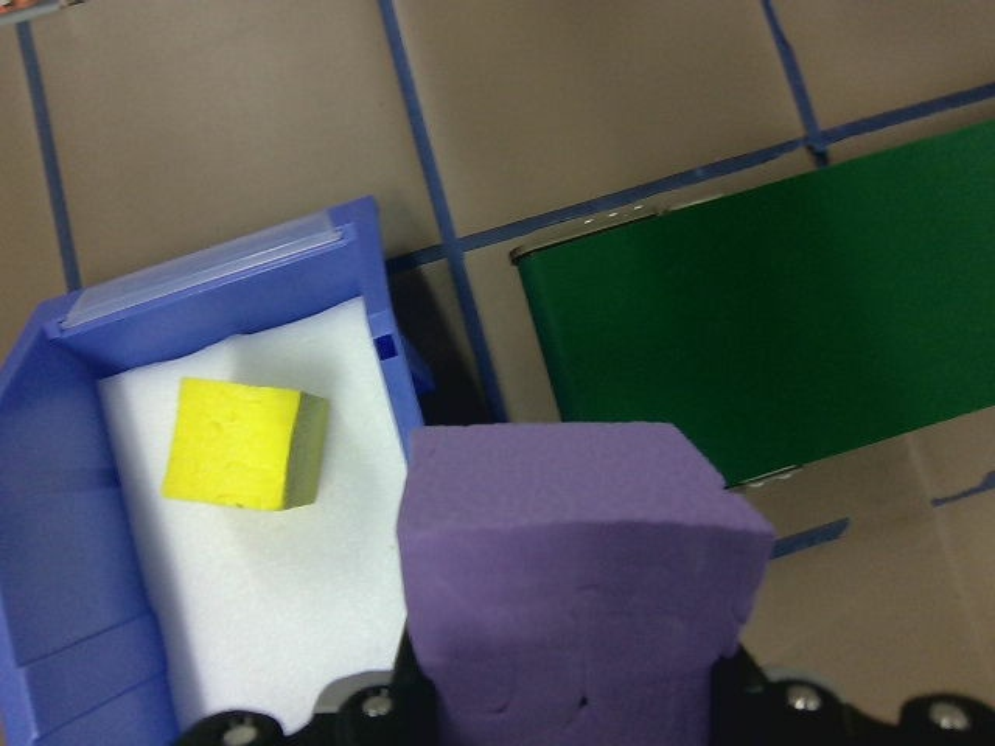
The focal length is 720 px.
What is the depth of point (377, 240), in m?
0.376
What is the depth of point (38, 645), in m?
0.315
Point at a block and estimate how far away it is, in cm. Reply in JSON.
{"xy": [585, 575], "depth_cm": 11.7}
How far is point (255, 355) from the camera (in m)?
0.428
